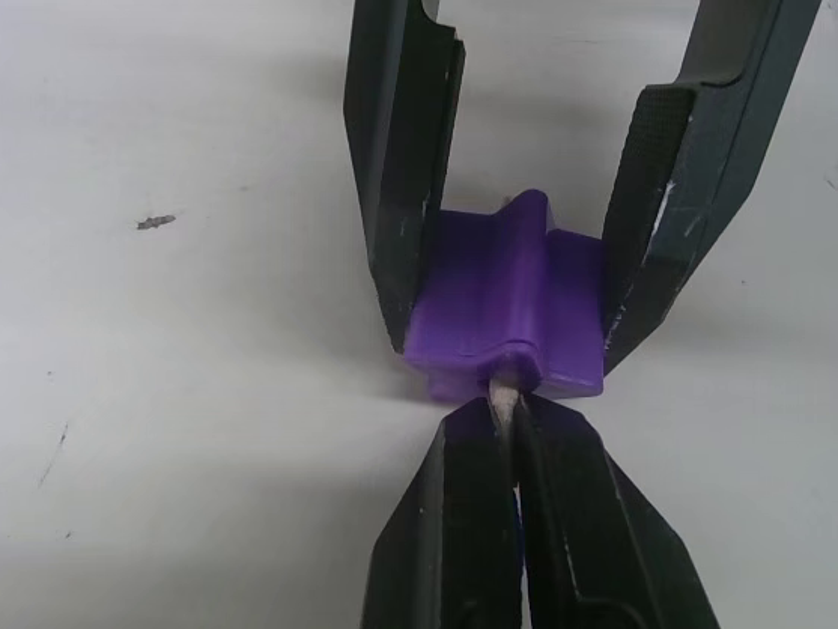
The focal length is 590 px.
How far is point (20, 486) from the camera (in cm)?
9.7
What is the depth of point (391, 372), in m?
0.108
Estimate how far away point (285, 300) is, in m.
0.112
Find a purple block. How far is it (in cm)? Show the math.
Pixel: (507, 304)
Edges: (419, 297), (598, 293)
Size in pixels = √((598 − 419)² + (297 − 293)²) = 179 px
Real size ≈ 2.8 cm
Depth = focal length × real size ÷ size in pixels = 590 × 2.8 ÷ 179 = 9.2 cm
